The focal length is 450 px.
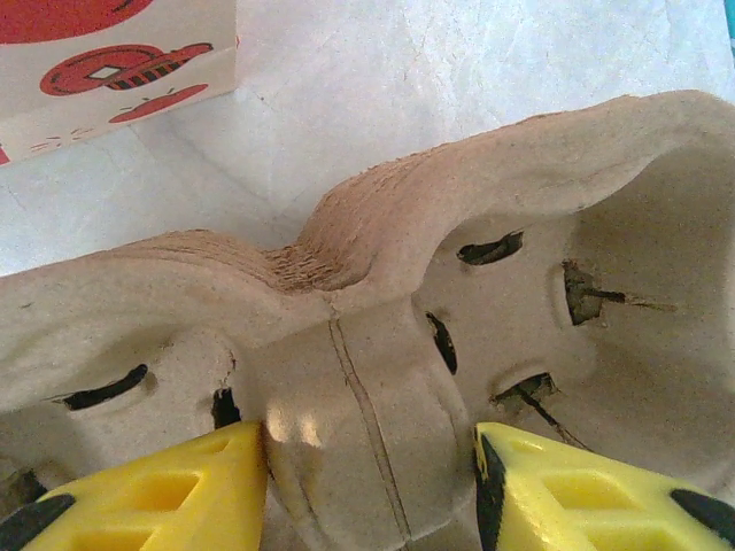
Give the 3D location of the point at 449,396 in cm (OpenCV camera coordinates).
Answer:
(1.7, 2.3, 8.7)

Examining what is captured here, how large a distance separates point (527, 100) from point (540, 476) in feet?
0.76

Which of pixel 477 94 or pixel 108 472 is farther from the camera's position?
pixel 477 94

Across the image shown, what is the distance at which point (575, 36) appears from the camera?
0.25 meters

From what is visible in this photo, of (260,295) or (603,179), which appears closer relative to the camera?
(260,295)

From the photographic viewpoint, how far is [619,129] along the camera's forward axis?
92mm

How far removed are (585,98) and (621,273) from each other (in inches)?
6.47

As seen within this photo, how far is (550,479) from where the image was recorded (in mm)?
68

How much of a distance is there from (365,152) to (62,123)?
0.423 ft

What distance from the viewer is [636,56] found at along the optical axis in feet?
0.88

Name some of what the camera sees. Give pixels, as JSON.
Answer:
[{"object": "cardboard cup carrier", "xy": [379, 264]}]

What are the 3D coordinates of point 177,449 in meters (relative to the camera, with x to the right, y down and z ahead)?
(-0.032, 0.030, 0.077)

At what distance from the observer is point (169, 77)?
0.16 metres

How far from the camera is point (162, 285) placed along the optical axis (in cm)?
7.5

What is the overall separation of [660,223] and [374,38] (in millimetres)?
161

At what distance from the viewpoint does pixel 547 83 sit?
25.2 cm

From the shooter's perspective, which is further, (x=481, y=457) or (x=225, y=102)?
(x=225, y=102)

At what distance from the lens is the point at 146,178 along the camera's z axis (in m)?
0.20
